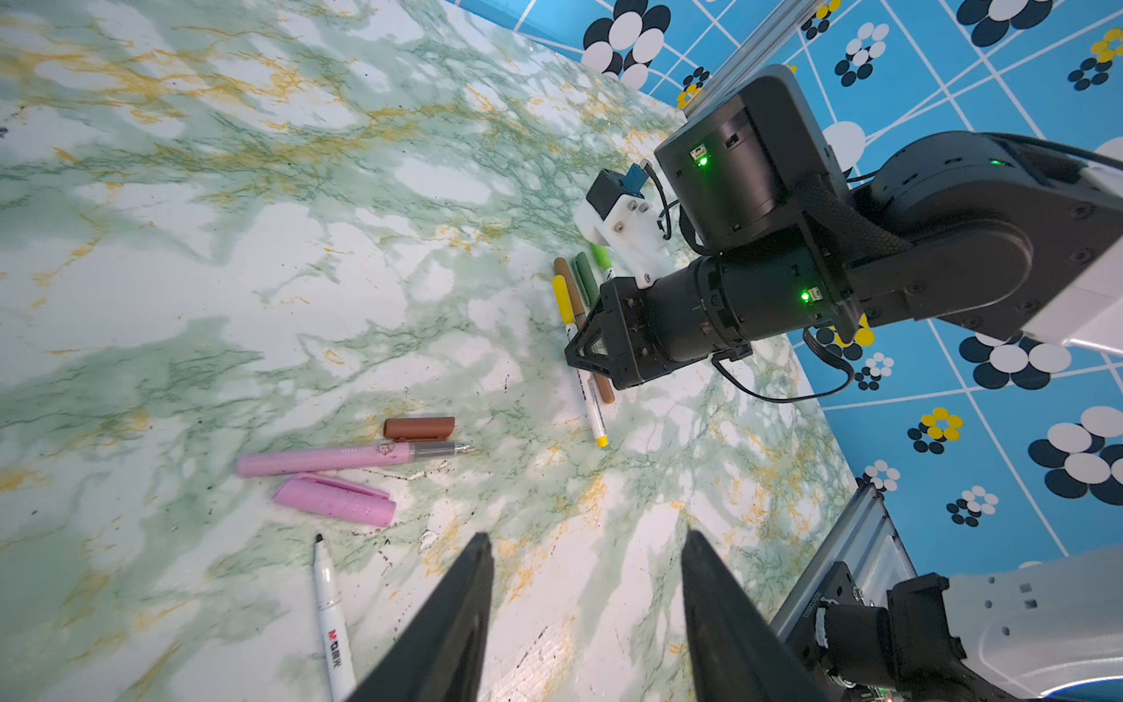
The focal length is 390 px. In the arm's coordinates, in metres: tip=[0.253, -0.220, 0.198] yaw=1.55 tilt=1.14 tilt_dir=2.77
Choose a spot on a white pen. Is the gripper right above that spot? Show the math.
White pen: pixel (333, 627)
Spot straight below the gripper: (382, 573)
Gap right in the image ~ -0.019 m
Gap up in the image ~ -0.021 m
Image right, in the arm's axes = (cos(yaw), sin(yaw)) = (cos(1.55), sin(1.55)) = (0.021, 1.000)
Image up, in the arm's axes = (-sin(yaw), cos(yaw)) = (-1.000, 0.021)
Move = gap right * image right + gap up * image up = -0.019 * (0.021, 1.000) + (-0.021) * (-1.000, 0.021) = (0.021, -0.019) m
Target = tip + move = (0.253, -0.220) + (0.021, -0.019) = (0.274, -0.239) m
Distance to move = sqrt(0.021**2 + (-0.019)**2) = 0.028 m
Lined up (within 0.02 m)? 0.028 >= 0.02, so no
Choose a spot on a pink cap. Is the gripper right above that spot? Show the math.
Pink cap: pixel (325, 495)
Spot straight below the gripper: (382, 573)
Gap right in the image ~ -0.040 m
Gap up in the image ~ 0.032 m
Image right, in the arm's axes = (cos(yaw), sin(yaw)) = (cos(1.55), sin(1.55)) = (0.021, 1.000)
Image up, in the arm's axes = (-sin(yaw), cos(yaw)) = (-1.000, 0.021)
Move = gap right * image right + gap up * image up = -0.040 * (0.021, 1.000) + 0.032 * (-1.000, 0.021) = (-0.033, -0.039) m
Target = tip + move = (0.253, -0.220) + (-0.033, -0.039) = (0.220, -0.259) m
Distance to move = sqrt((-0.033)**2 + (-0.039)**2) = 0.051 m
Lined up (within 0.02 m)? 0.051 >= 0.02, so no
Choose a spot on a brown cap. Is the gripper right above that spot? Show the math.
Brown cap: pixel (407, 427)
Spot straight below the gripper: (382, 573)
Gap right in the image ~ -0.007 m, after correcting for the viewing angle (in raw pixels, the point is right of the landing spot)
Gap up in the image ~ 0.073 m
Image right, in the arm's axes = (cos(yaw), sin(yaw)) = (cos(1.55), sin(1.55)) = (0.021, 1.000)
Image up, in the arm's axes = (-sin(yaw), cos(yaw)) = (-1.000, 0.021)
Move = gap right * image right + gap up * image up = -0.007 * (0.021, 1.000) + 0.073 * (-1.000, 0.021) = (-0.073, -0.005) m
Target = tip + move = (0.253, -0.220) + (-0.073, -0.005) = (0.180, -0.225) m
Distance to move = sqrt((-0.073)**2 + (-0.005)**2) = 0.073 m
Lined up (within 0.02 m)? 0.073 >= 0.02, so no
